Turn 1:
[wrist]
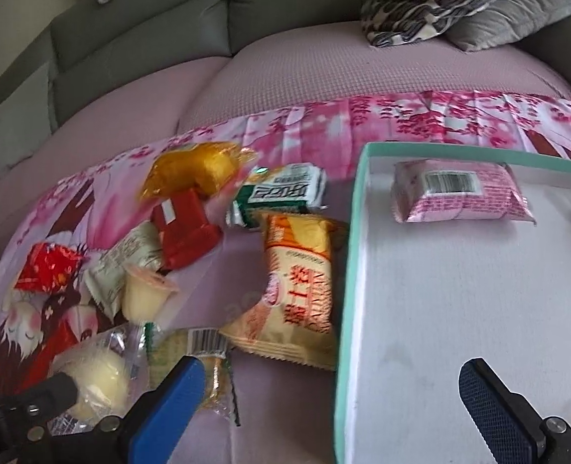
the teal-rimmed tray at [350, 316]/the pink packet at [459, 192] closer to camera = The teal-rimmed tray
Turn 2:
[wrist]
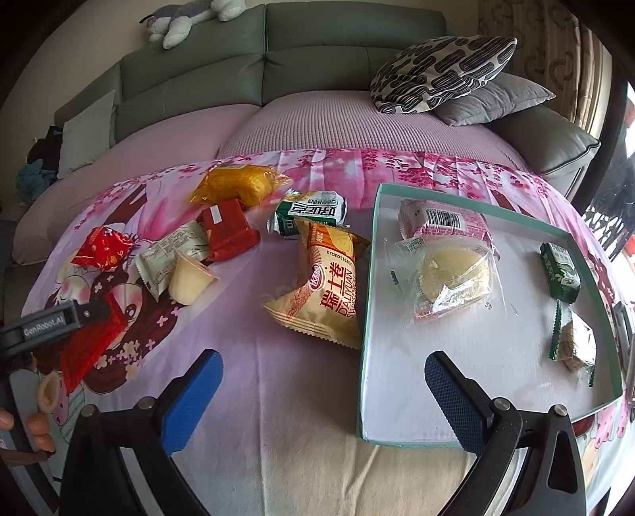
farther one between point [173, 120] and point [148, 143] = Point [173, 120]
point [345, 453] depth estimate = 4.8 inches
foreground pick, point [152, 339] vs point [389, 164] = Point [152, 339]
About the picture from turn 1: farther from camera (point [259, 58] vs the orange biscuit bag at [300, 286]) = Point [259, 58]
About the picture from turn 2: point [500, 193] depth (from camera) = 11.4 inches
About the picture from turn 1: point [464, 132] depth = 10.5 inches
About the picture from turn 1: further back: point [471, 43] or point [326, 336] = Point [471, 43]
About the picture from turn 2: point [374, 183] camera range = 11.2 inches
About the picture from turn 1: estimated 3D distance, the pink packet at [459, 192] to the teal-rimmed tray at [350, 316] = 4.2 inches
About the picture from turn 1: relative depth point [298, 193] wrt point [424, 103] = -4.4 inches
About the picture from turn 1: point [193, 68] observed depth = 30.1 inches
